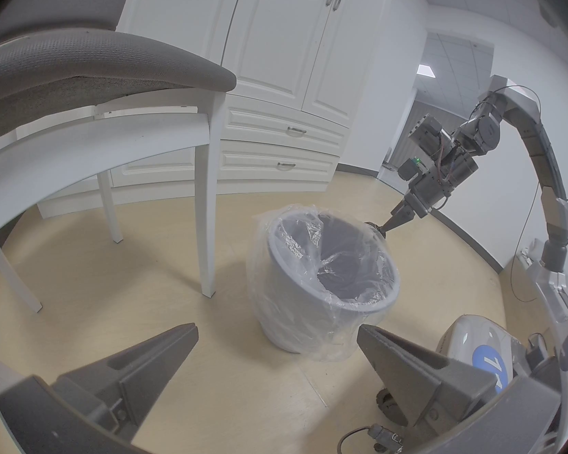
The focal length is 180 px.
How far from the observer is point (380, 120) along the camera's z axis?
1821 millimetres

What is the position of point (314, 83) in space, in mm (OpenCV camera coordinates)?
(148, -680, 705)

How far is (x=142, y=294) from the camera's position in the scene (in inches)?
13.20

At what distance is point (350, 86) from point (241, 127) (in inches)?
25.95

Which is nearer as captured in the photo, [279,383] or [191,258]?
[279,383]

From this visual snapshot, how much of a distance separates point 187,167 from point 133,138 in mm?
645

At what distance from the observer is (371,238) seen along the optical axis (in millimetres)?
341

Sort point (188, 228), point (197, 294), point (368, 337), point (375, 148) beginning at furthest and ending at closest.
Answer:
point (375, 148) > point (188, 228) > point (197, 294) > point (368, 337)

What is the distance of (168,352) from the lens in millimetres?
57

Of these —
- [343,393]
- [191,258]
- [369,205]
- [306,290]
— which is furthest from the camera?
[369,205]

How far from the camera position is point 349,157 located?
1.938 m

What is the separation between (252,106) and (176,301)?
739mm

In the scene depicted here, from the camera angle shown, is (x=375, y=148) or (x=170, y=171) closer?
(x=170, y=171)

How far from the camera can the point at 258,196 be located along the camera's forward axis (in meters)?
0.913

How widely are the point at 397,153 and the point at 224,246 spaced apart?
671.1 centimetres

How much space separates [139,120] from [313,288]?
9.61 inches

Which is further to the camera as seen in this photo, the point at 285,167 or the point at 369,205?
the point at 369,205

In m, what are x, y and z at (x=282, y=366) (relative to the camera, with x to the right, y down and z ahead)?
(-0.001, 0.288, 0.304)

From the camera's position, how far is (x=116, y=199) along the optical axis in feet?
1.812

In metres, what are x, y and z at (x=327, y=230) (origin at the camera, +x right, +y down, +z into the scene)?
(0.091, 0.007, 0.370)

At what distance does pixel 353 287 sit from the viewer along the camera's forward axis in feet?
1.071

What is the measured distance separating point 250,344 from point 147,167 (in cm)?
71.4

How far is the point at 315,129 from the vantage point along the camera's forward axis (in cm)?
86.4
